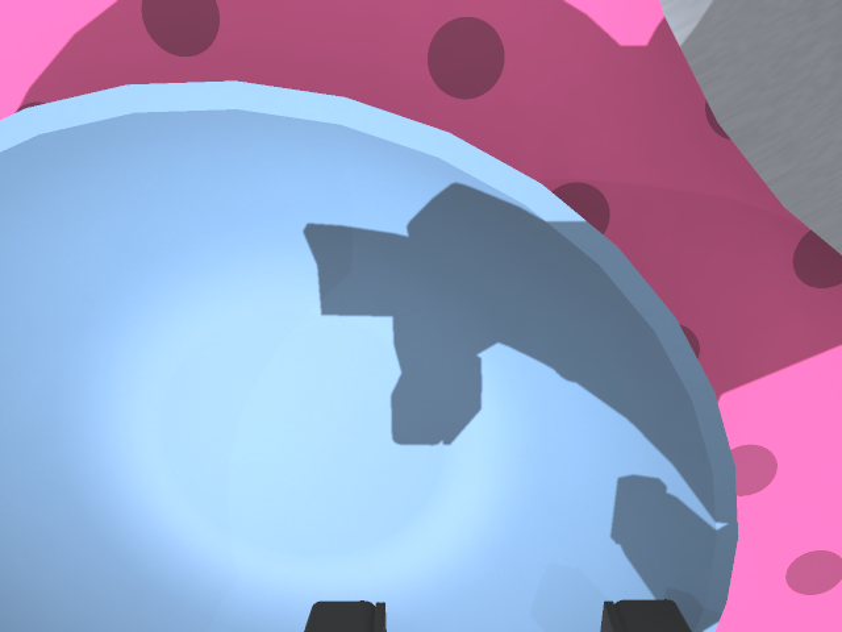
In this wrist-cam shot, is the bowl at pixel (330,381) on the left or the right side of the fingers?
Left
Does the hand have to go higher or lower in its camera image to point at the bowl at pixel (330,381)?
Up
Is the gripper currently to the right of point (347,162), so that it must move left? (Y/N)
Y
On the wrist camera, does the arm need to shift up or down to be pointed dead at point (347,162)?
Up
